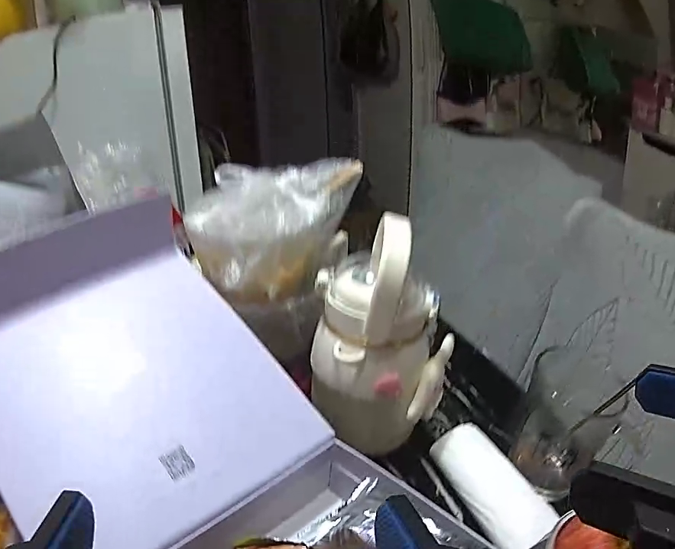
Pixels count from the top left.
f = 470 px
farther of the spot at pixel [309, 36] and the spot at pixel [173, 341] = the spot at pixel [309, 36]
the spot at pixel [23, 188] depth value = 384 millimeters
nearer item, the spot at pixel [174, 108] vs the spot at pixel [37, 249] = the spot at pixel [37, 249]
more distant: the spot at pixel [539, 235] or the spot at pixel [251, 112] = the spot at pixel [251, 112]
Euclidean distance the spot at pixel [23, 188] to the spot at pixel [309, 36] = 2963 millimeters
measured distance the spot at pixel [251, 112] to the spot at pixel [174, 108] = 2973 millimeters
